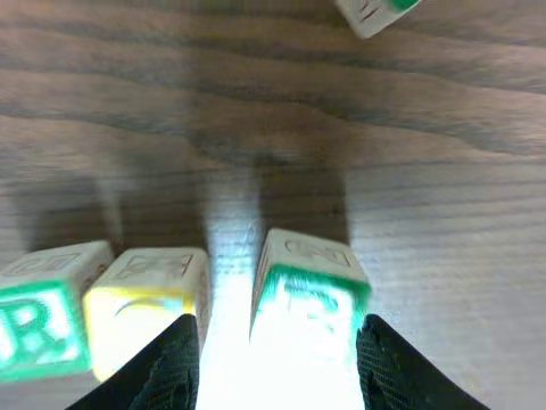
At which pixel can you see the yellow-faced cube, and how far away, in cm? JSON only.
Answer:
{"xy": [146, 310], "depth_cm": 10.4}

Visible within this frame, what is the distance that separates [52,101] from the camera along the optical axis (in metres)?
0.118

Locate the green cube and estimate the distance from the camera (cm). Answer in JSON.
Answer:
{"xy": [309, 298], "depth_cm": 10.4}

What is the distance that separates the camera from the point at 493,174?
0.128 metres

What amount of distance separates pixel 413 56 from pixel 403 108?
0.016 metres

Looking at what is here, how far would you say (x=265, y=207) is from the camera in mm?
129

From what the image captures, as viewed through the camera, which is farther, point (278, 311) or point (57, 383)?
point (57, 383)

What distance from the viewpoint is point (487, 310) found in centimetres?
14.2

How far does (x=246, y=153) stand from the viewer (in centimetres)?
12.4

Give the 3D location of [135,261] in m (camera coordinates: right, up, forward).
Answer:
(-0.045, -0.018, 0.121)

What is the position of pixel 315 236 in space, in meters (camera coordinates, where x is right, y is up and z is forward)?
(0.015, -0.011, 0.132)

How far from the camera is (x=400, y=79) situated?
11.9 cm

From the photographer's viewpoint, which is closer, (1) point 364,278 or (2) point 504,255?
(1) point 364,278

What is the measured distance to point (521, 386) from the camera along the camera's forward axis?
0.495ft

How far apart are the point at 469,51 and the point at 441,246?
0.218 ft

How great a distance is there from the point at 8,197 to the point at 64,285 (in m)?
0.047

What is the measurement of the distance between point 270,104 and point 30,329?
98 millimetres

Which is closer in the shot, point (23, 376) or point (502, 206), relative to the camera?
point (23, 376)

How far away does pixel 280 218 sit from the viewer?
0.130 meters
